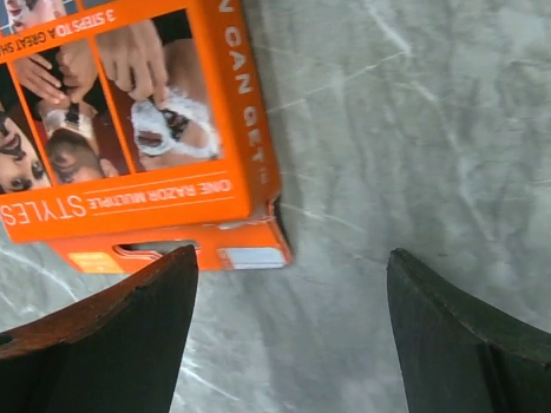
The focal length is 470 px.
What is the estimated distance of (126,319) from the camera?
3.76 inches

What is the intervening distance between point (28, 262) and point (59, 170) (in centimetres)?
8.0

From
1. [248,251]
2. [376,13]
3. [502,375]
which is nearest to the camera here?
[502,375]

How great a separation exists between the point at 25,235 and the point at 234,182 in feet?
0.287

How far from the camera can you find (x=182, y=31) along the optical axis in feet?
0.397

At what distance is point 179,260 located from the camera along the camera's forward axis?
5.28 inches

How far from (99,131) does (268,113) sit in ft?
0.167

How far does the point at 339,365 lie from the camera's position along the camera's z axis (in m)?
0.171

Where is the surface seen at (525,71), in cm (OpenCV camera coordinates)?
(6.6, -3.6, 11.8)

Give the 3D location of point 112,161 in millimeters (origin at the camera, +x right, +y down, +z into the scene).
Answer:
(-49, -14, 143)

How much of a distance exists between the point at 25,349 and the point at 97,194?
85mm

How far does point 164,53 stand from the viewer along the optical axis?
0.409 ft

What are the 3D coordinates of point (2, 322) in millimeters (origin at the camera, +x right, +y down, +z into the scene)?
(-132, 56, 233)

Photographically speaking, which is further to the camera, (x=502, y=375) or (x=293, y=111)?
(x=293, y=111)

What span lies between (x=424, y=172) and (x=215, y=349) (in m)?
0.111

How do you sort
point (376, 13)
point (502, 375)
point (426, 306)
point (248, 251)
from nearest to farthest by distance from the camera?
point (502, 375) → point (426, 306) → point (376, 13) → point (248, 251)

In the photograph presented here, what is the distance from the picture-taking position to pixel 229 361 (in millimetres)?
190

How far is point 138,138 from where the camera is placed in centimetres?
13.6

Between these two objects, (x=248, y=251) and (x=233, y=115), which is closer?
(x=233, y=115)

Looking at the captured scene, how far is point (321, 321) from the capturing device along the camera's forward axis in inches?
6.59

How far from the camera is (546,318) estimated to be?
138 millimetres

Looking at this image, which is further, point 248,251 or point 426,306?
point 248,251

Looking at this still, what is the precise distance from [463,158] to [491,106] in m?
0.016
